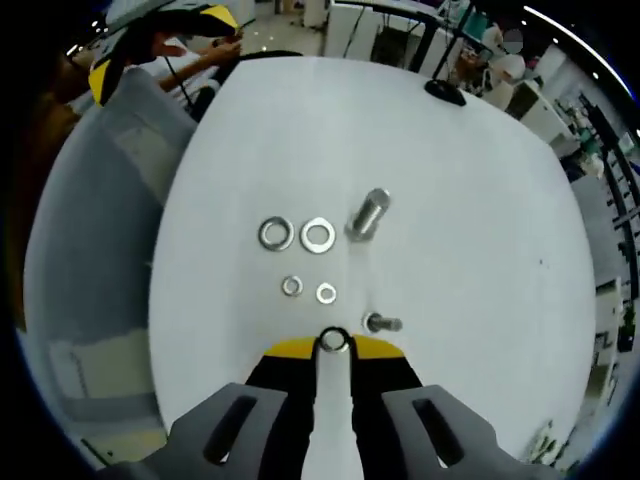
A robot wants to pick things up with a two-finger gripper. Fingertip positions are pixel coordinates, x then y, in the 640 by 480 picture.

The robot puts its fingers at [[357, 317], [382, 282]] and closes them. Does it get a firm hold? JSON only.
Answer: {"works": false, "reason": "slips"}

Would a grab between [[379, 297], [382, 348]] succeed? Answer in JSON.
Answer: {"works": true}

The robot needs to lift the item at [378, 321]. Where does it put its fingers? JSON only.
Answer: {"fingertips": [[350, 315], [412, 328]]}

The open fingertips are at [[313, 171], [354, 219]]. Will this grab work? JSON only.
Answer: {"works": false, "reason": "finger_hits_object"}

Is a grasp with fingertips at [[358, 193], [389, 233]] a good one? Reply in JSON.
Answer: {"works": true}

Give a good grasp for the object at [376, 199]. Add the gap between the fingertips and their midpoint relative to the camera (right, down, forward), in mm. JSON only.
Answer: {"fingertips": [[348, 204], [387, 230]], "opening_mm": 40, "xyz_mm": [34, -23, 178]}

